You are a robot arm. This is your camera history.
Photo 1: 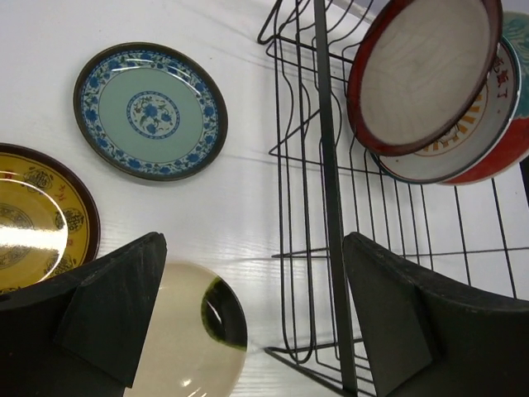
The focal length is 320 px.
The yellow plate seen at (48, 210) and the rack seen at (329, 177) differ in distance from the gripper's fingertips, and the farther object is the yellow plate.
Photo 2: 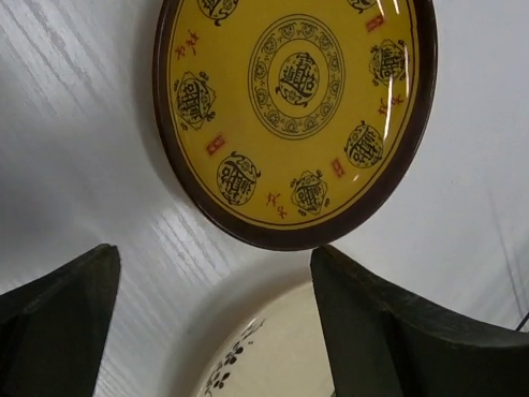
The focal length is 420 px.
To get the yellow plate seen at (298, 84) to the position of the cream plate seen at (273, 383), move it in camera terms 0.8 cm left, 15.4 cm down and 4.1 cm forward.
